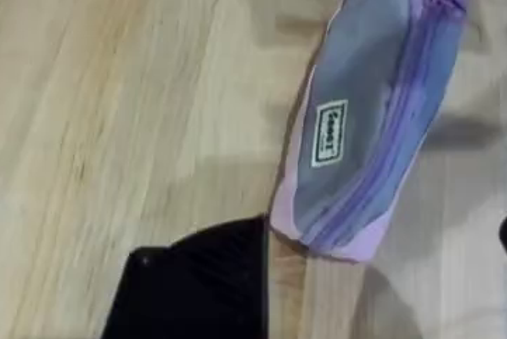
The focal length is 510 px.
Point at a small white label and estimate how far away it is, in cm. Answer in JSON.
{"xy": [329, 111], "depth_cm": 30.2}
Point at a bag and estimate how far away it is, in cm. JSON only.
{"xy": [385, 58], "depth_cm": 27.8}
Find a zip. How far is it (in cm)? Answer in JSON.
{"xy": [351, 201], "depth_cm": 27.2}
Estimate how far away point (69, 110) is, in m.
0.322
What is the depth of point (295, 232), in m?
0.309
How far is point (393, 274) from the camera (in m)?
0.331
